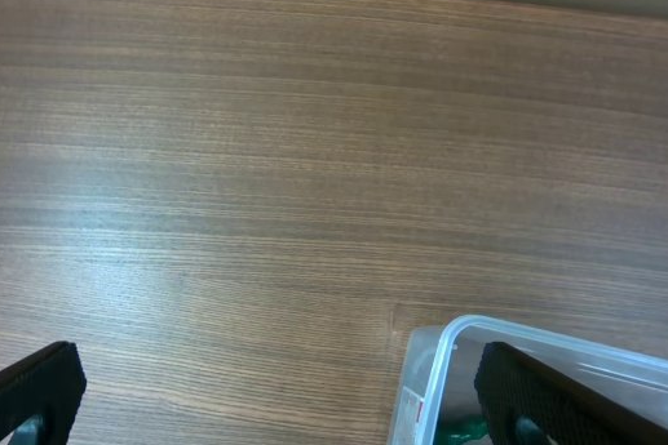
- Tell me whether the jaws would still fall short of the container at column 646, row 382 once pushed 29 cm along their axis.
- no
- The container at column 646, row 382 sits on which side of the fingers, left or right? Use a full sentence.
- To line up with the container at column 646, row 382, the gripper must shift right.
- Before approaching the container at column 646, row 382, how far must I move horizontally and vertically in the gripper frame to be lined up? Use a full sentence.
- In gripper coordinates, pointing the fingers straight at the container at column 646, row 382 calls for a shift of 27.3 cm to the right and 17.9 cm down.
